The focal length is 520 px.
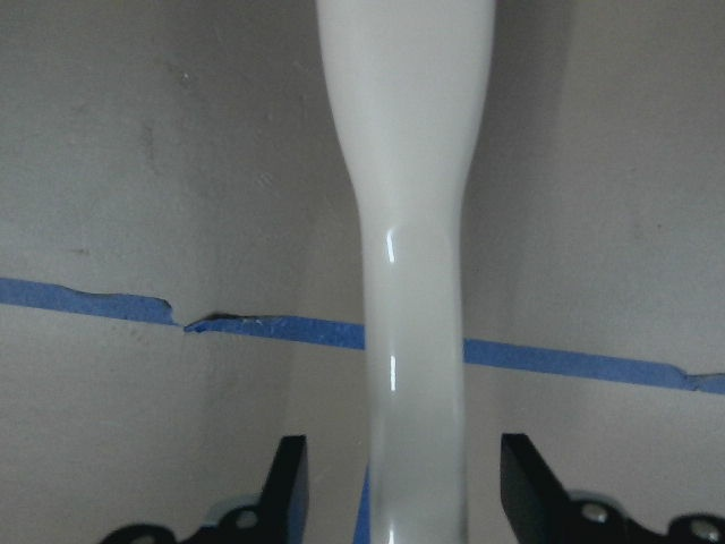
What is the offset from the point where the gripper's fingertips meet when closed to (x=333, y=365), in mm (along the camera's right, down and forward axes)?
(-24, -24, 35)

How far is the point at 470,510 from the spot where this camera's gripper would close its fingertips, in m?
0.080

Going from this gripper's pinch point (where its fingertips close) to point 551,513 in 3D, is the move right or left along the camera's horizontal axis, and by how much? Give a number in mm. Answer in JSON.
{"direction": "right", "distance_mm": 29}

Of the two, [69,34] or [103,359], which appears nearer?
[69,34]

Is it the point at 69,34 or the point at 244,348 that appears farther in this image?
the point at 244,348

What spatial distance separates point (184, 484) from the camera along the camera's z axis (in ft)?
0.694

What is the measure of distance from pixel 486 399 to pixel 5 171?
185 mm

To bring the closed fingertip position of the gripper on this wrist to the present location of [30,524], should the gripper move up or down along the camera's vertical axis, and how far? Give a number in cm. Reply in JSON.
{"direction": "down", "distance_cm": 4.7}

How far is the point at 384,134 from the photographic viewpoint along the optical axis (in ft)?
0.379

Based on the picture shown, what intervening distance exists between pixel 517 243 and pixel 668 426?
0.331 feet

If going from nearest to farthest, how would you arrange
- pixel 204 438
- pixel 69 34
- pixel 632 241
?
pixel 69 34 < pixel 632 241 < pixel 204 438

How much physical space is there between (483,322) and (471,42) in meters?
0.103

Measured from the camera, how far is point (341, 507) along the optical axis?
0.216m

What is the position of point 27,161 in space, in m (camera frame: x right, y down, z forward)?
(-0.110, -0.035, 0.168)

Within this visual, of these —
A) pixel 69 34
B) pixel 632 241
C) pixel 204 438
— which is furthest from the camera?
pixel 204 438

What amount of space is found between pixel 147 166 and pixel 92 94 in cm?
2.6

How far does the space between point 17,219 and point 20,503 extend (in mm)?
123

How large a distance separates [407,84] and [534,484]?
97 mm

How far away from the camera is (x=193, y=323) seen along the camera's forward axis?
187mm

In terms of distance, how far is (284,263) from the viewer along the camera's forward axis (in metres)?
0.181

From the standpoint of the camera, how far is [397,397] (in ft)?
0.401

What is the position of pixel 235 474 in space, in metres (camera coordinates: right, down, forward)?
(-0.054, 0.083, 0.210)

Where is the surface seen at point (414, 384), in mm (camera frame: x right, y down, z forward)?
(10, 27, 122)

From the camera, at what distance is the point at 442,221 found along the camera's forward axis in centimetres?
11.9

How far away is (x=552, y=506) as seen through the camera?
4.54 inches

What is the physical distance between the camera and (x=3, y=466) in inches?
8.18

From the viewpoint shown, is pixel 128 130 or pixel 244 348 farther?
pixel 244 348
